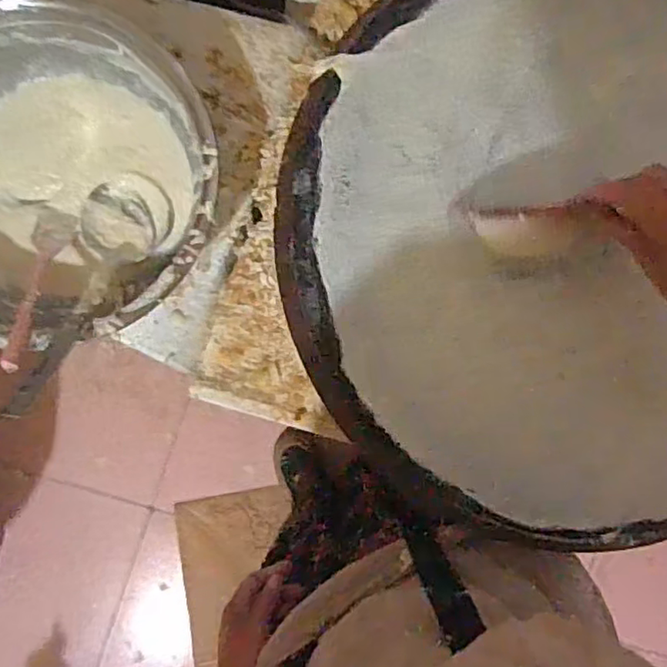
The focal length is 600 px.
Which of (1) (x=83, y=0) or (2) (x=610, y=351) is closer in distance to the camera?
(2) (x=610, y=351)

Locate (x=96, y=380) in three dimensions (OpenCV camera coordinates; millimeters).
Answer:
(-506, 101, 1334)

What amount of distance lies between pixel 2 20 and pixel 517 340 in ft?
2.25

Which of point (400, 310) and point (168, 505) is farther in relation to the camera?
point (168, 505)

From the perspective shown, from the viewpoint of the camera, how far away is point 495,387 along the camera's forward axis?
51.0 centimetres

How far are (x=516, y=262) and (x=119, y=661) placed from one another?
1.29 m

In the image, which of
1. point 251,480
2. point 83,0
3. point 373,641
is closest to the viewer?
point 373,641

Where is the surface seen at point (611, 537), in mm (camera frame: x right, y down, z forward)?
(241, 176, 506)

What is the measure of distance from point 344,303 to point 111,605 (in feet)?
3.83

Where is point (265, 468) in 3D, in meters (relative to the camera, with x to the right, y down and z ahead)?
(-0.146, 0.299, 1.352)

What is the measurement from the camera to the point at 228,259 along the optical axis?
0.81m

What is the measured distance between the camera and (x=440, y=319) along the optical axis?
0.51 meters

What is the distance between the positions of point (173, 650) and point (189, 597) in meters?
0.12

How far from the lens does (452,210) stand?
19.63 inches

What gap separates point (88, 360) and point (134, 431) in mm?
184

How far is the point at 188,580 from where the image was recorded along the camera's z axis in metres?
1.34

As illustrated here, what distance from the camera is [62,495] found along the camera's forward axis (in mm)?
1359

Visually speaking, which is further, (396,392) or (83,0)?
(83,0)

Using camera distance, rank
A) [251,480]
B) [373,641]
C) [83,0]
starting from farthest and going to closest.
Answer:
[251,480], [83,0], [373,641]

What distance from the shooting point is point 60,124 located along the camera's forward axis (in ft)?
2.56

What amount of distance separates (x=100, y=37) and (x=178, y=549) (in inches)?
40.81

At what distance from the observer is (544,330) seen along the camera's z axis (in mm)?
504

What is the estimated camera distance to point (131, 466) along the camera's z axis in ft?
4.45
